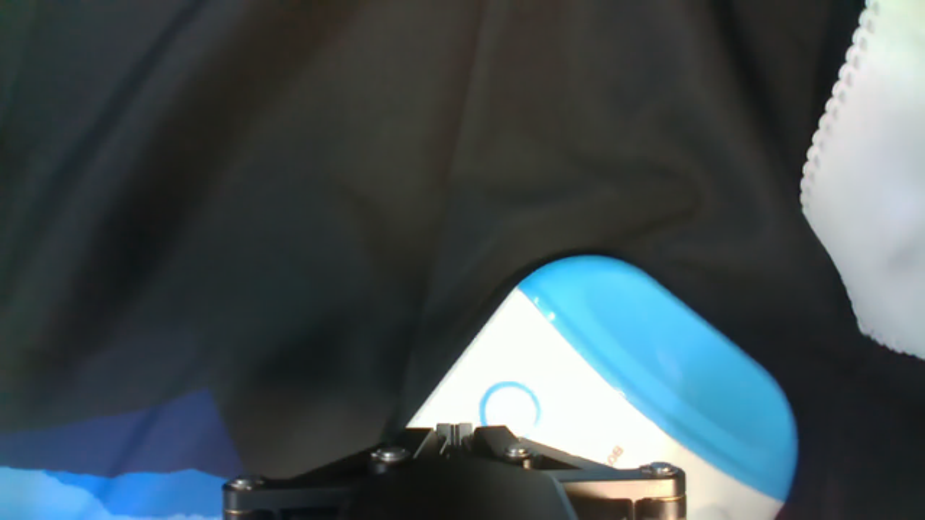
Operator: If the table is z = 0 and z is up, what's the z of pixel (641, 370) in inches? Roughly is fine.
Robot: 1 in
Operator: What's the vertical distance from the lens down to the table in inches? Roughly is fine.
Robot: 12 in
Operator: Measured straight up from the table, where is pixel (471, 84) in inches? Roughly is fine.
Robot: 0 in
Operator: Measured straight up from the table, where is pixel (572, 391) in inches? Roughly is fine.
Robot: 1 in
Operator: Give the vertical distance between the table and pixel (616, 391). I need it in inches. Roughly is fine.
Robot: 1 in
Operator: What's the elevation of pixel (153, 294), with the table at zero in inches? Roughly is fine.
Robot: 0 in
